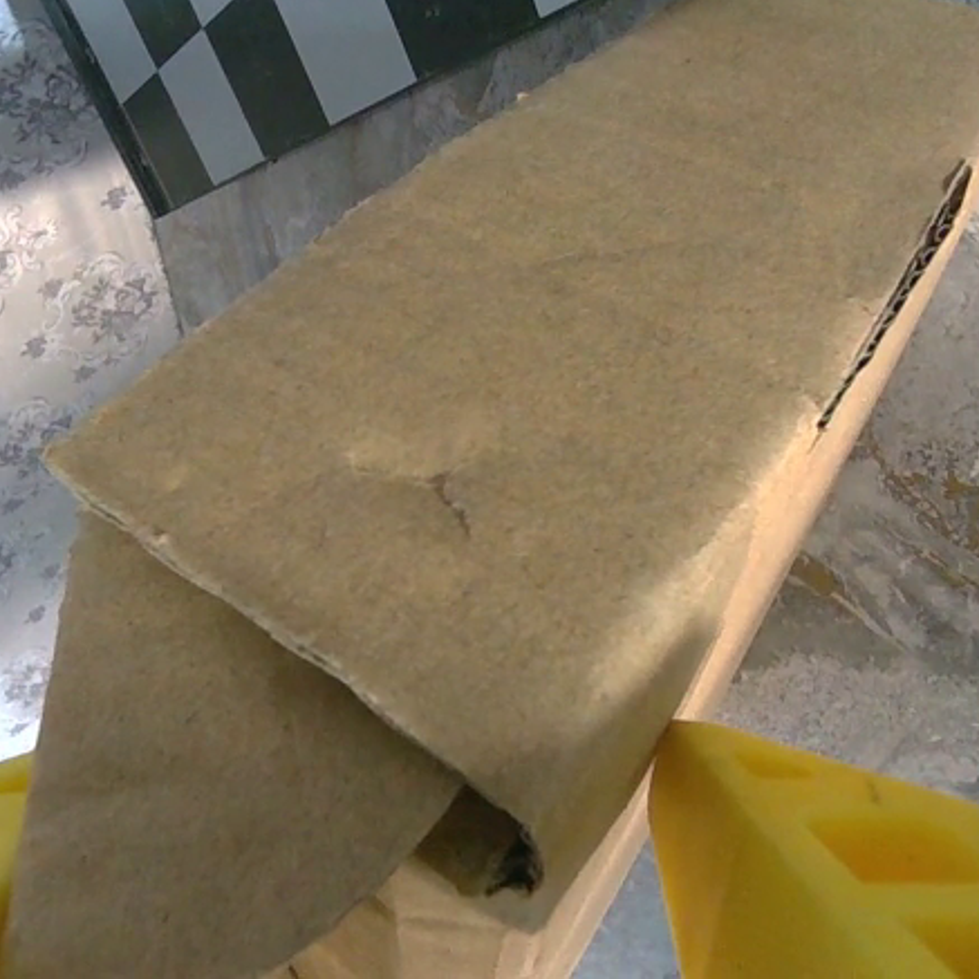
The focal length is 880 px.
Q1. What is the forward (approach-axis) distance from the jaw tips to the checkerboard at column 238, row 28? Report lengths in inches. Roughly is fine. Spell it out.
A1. Eight inches

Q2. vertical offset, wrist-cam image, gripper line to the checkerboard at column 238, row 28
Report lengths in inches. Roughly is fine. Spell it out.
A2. Three inches up

